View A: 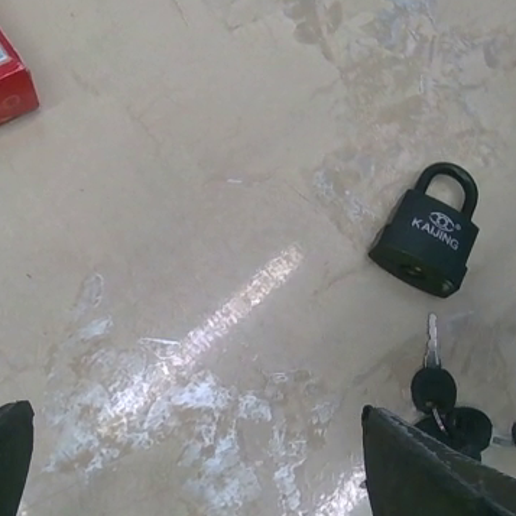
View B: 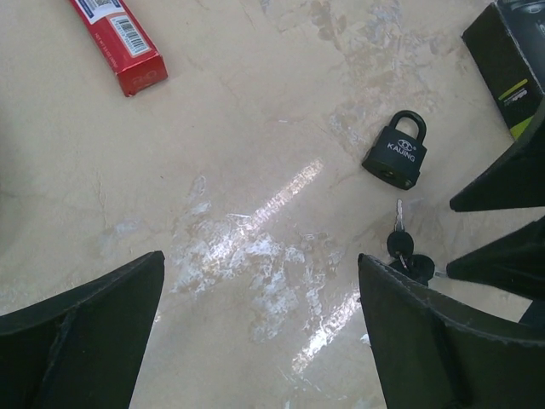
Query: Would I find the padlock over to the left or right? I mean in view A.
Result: Right
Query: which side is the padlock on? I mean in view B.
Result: Right
